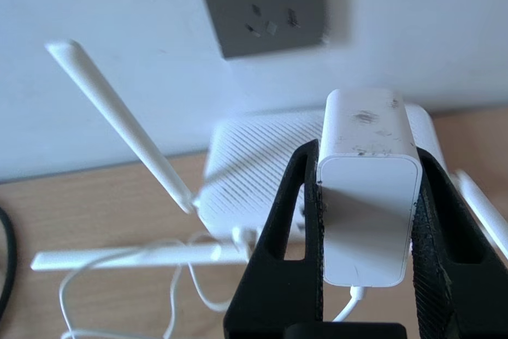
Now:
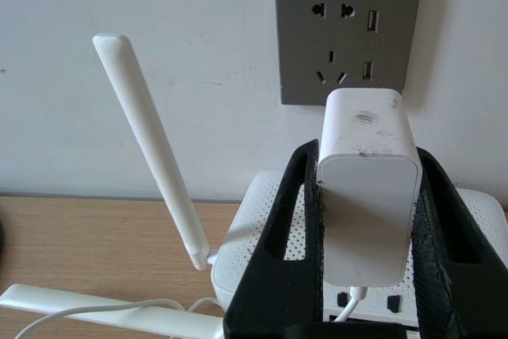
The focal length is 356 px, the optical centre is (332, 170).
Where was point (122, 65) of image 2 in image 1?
[79, 65]
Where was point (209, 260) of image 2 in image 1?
[194, 204]
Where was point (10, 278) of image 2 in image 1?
[31, 249]
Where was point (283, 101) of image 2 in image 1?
[224, 56]
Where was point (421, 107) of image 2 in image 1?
[347, 40]
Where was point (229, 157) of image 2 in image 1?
[189, 113]
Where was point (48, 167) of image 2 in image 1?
[26, 152]
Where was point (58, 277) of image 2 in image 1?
[71, 241]
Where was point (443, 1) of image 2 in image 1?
out of view
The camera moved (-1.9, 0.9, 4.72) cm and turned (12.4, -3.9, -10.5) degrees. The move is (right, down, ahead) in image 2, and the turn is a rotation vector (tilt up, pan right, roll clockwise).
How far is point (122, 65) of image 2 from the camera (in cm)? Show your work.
Match in image 1: (79, 65)
Lens distortion: small
Corrected for the turn = (79, 65) rotated by (-12.4, 3.9, 10.5) degrees = (139, 109)
Parallax in y = 109 - 65 = 44 px
Pixels from centre = 109 - 170 = -61 px
Depth = (focal length × move down - pixels from centre × move ahead) / parallax = (356 × 0.9 - (-61) × 4.72) / 44 = (320.4 - (-287.92)) / 44 = 608.32 / 44 = 13.8 cm
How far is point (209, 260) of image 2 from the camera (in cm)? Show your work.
Match in image 1: (194, 204)
Lens distortion: small
Corrected for the turn = (194, 204) rotated by (-12.4, 3.9, 10.5) degrees = (206, 258)
Parallax in x = 206 - 209 = -3 px, too small to triangulate
Depth ≈ 25.6 cm
